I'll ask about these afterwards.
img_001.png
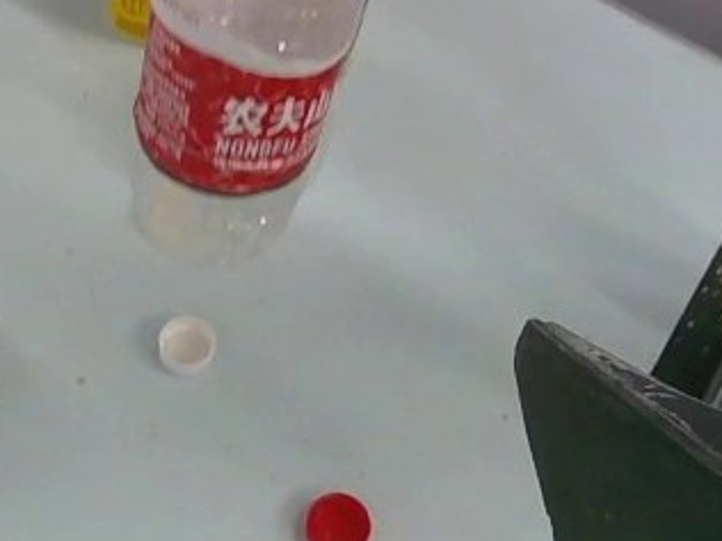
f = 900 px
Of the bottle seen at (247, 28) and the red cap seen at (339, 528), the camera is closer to the bottle.
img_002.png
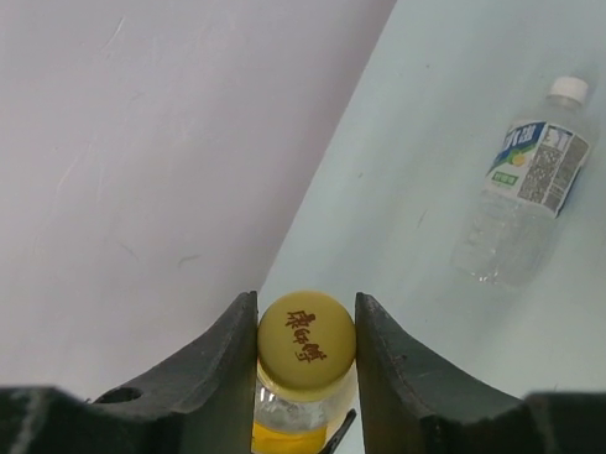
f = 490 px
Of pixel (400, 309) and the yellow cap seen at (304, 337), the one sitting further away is pixel (400, 309).
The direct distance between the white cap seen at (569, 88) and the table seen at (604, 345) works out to 0.225 m.
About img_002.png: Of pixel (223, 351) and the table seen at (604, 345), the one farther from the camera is the table seen at (604, 345).
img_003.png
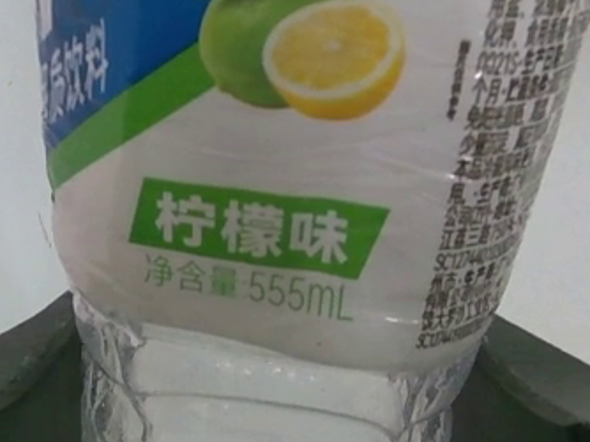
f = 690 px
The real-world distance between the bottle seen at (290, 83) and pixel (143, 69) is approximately 0.015 m.
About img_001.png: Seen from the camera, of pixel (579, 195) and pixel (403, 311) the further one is pixel (579, 195).
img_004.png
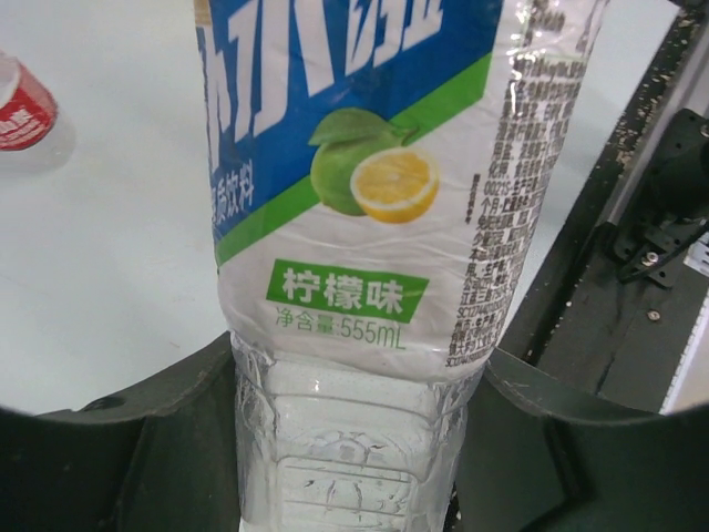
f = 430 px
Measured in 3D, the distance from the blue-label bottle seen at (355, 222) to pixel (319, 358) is 0.029 m.
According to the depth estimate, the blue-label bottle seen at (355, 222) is 0.071 m from the camera.
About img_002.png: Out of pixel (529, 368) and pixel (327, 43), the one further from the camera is pixel (327, 43).
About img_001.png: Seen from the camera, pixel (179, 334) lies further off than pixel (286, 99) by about 0.236 m.
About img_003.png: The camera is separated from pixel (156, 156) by 0.075 m.
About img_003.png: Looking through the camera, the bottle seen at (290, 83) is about 0.069 m away.
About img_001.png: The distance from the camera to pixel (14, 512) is 0.426 m.
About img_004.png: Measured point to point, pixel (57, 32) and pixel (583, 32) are 0.520 m apart.
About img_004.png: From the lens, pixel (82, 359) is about 0.353 m away.
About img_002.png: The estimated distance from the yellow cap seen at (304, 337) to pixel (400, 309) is 0.452 m.
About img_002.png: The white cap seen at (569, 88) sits 0.427 m from the camera.
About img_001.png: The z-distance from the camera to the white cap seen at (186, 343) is 0.494 m.
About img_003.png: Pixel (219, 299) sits 0.083 m from the camera.
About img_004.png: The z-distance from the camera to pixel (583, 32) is 0.061 m.
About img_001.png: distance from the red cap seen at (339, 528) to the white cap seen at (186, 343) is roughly 0.130 m
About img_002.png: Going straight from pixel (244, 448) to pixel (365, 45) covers 0.778 m.
